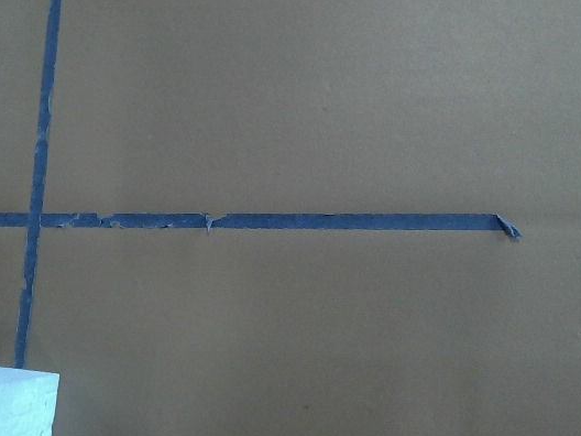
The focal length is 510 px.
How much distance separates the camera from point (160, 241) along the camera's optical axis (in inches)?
13.23

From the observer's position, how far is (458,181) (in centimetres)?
31.5

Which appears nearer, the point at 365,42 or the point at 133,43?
the point at 365,42

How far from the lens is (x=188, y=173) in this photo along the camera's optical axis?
341mm

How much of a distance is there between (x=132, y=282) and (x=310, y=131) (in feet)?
0.505

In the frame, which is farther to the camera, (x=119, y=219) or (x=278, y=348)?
(x=119, y=219)

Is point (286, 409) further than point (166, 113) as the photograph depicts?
No

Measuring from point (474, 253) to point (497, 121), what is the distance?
0.274ft

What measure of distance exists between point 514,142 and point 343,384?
180 mm

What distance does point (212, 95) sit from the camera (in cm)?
34.8

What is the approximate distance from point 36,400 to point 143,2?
0.914 ft

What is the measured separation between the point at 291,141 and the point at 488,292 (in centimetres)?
15.3

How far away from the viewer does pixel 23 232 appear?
13.85 inches

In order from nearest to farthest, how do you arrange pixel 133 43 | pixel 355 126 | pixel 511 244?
pixel 511 244, pixel 355 126, pixel 133 43

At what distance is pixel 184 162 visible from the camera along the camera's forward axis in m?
0.343

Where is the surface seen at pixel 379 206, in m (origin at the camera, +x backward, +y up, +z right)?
(-0.319, 0.007, 0.055)

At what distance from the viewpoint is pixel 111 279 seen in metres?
0.337

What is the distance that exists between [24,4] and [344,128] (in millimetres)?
264

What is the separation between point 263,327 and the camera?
1.040ft

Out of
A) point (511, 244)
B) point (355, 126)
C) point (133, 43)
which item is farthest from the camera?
point (133, 43)

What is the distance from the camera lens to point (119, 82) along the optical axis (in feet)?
1.182

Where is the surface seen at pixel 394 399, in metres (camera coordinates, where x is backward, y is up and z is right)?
(-0.299, -0.107, 0.061)

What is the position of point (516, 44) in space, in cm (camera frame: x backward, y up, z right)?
(-32.4, 10.9, 14.2)
